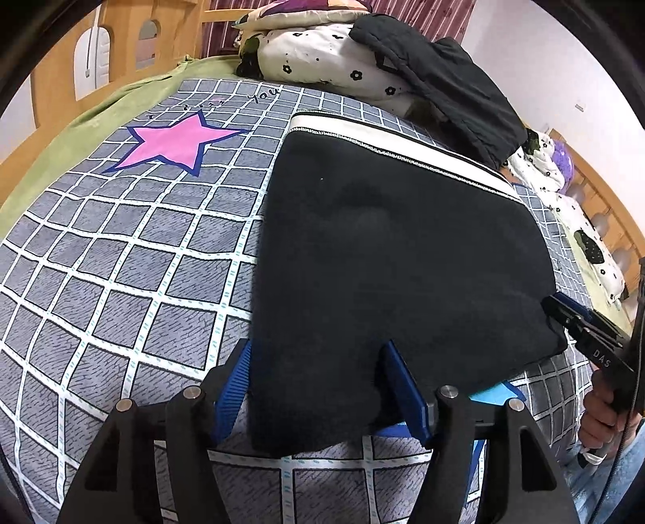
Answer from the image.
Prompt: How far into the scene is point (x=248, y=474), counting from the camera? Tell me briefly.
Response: Seen from the camera, point (x=248, y=474) lies at a depth of 3.3 inches.

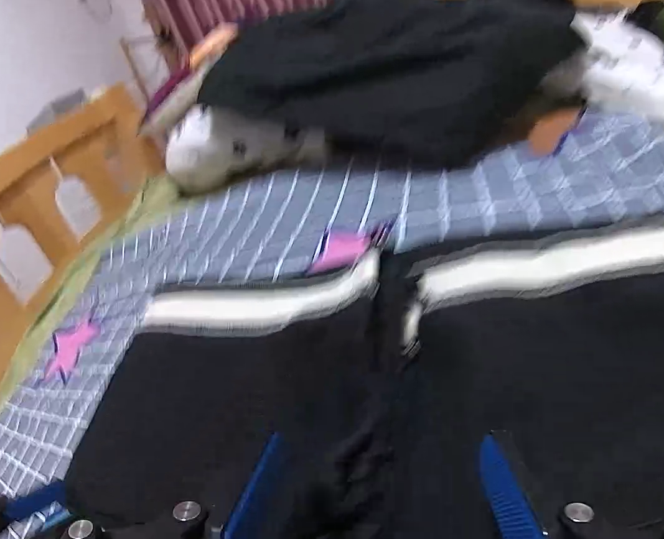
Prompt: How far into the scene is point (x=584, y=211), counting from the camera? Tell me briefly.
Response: Seen from the camera, point (x=584, y=211) lies at a depth of 11.7 inches.

